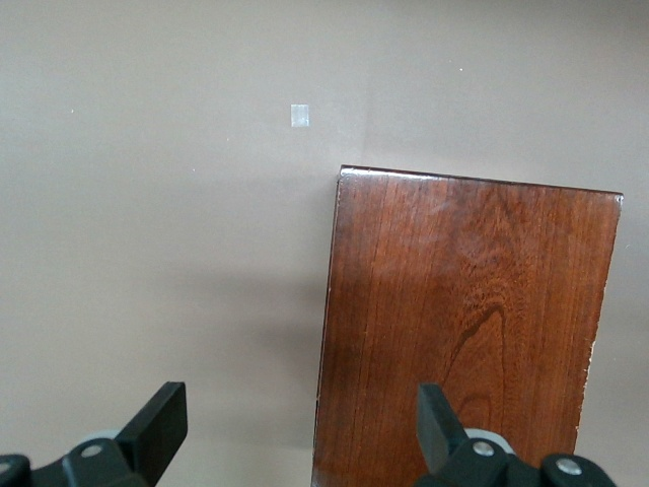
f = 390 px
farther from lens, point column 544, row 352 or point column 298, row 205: point column 298, row 205
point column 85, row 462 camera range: 10.2 centimetres
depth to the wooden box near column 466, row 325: 36.7 centimetres
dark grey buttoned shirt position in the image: dark grey buttoned shirt not found
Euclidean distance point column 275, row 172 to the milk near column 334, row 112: no milk in view
